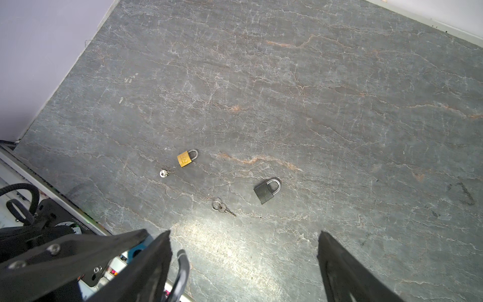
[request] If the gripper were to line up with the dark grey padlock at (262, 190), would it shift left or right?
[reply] Right.
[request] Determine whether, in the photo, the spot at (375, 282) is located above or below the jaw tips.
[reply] Below.
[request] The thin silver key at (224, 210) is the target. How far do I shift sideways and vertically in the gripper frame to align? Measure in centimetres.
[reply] 3.7 centimetres left, 17.2 centimetres down.
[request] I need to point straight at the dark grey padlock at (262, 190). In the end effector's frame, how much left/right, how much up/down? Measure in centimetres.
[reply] 3.9 centimetres right, 13.3 centimetres down.
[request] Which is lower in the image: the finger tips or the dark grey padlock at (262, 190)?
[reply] The finger tips.
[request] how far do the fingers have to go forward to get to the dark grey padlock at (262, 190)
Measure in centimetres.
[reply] 19.5 centimetres.
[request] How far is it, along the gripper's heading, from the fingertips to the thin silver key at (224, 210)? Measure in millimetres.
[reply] 185 millimetres.
